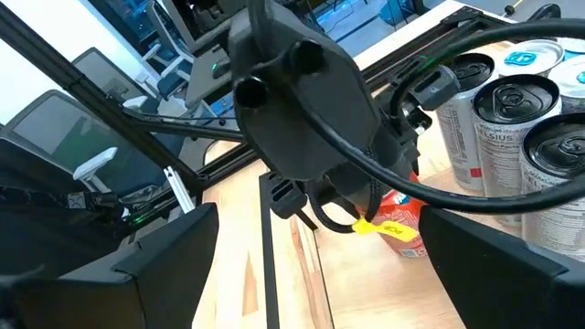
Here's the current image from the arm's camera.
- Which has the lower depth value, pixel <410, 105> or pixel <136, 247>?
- Pixel <136, 247>
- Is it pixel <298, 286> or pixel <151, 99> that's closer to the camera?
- Pixel <298, 286>
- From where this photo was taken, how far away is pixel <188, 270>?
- 3.2 inches
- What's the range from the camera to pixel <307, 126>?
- 5.2 inches
